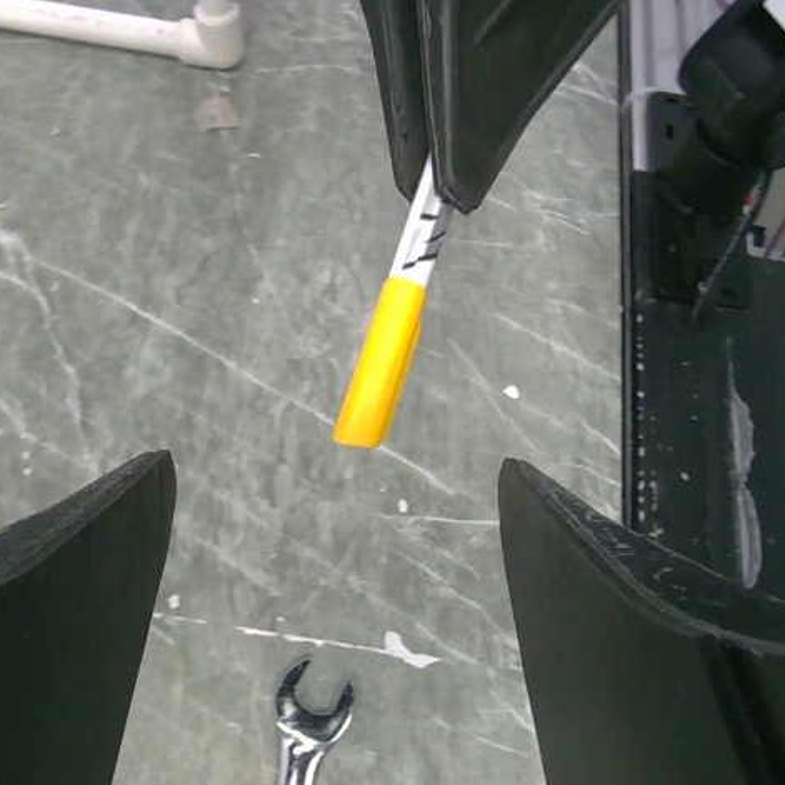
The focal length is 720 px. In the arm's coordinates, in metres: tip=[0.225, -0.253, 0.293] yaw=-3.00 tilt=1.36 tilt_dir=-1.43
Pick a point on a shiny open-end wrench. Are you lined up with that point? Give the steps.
Shiny open-end wrench: at (310, 730)
Where the gripper would land, going straight down: (343, 652)
Gap right in the image ≈ -0.016 m
Gap up in the image ≈ -0.040 m
Image right, in the arm's axes = (cos(yaw), sin(yaw)) = (cos(-3.00), sin(-3.00)) = (-0.990, -0.141)
Image up, in the arm's axes = (-sin(yaw), cos(yaw)) = (0.141, -0.990)
Move = gap right × image right + gap up × image up = -0.016 × (-0.990, -0.141) + (-0.040) × (0.141, -0.990) = (0.010, 0.042) m
Target = tip + move = (0.225, -0.253) + (0.010, 0.042) = (0.235, -0.211) m
Length of the move = √(0.010² + 0.042²) = 0.043 m
Lined up (within 0.02 m)? 0.043 ≥ 0.02, so no
